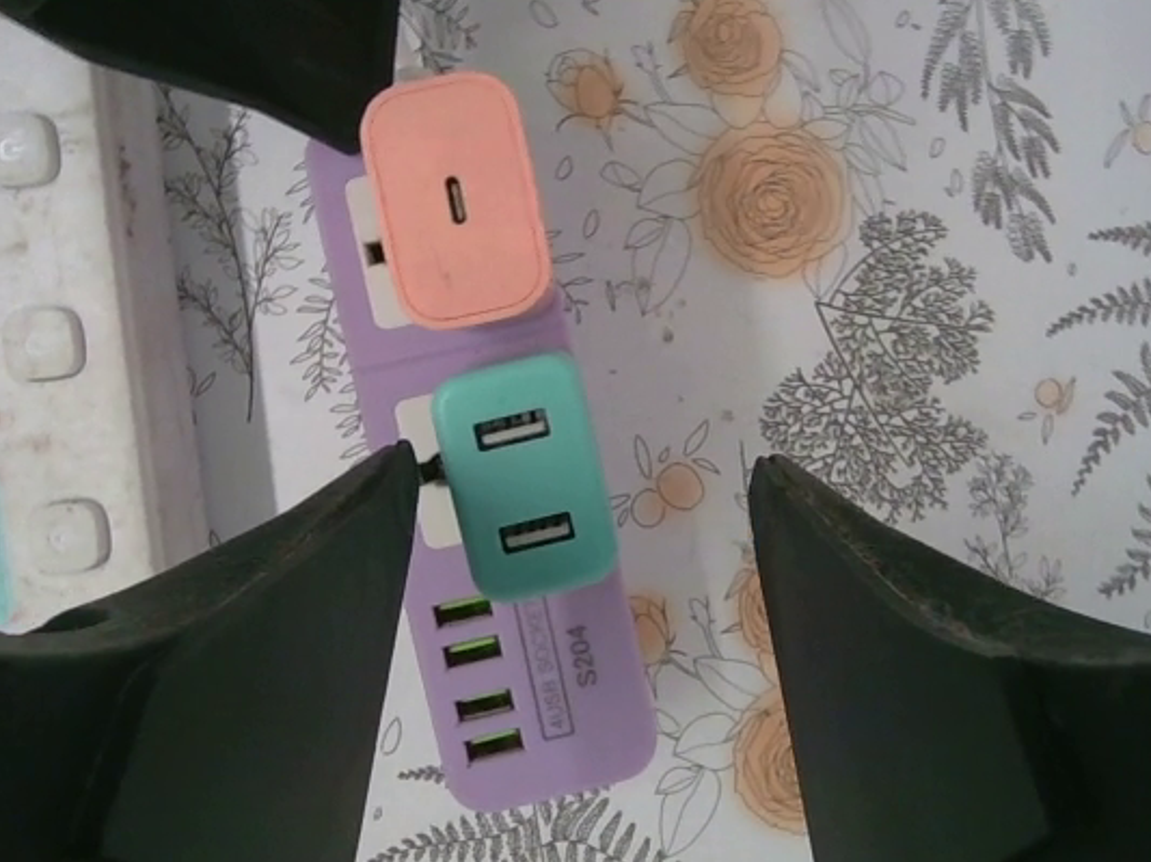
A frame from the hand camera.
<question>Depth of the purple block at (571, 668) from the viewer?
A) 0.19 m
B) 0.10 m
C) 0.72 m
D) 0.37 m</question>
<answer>A</answer>
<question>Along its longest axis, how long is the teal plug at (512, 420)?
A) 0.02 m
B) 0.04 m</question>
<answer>B</answer>
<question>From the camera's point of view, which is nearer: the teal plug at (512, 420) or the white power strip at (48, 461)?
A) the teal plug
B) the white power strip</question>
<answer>A</answer>
